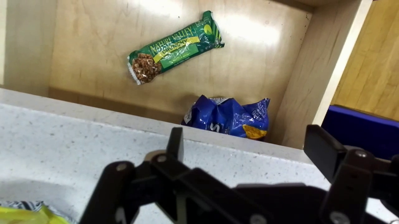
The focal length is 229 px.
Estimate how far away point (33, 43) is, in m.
0.27
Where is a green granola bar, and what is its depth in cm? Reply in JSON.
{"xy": [176, 48], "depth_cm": 31.0}
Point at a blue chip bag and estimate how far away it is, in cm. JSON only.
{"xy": [230, 118], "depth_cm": 30.7}
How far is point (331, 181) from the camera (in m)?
0.13
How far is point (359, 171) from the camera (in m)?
0.10
